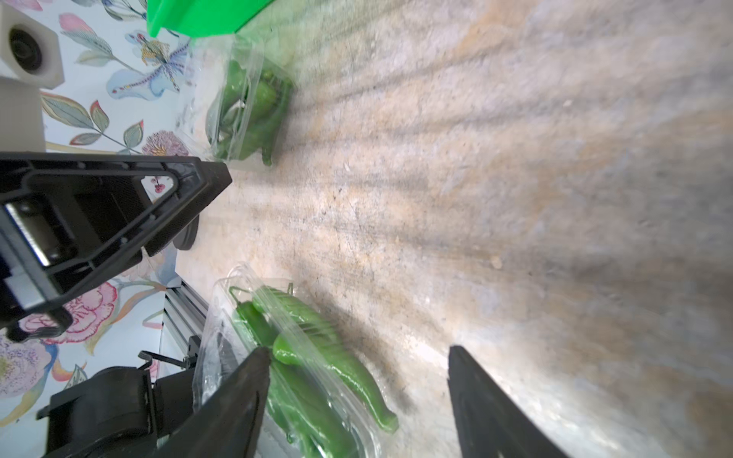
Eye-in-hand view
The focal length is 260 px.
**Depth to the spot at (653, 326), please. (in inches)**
Looks like 4.0in.

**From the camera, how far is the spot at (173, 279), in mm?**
It's roughly 595mm from the lens.

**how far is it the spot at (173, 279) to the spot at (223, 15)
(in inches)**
Looks like 20.5in.

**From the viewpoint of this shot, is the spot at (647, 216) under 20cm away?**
Yes.

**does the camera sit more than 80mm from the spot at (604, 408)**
Yes.

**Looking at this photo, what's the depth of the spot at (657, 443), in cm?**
9.9cm.

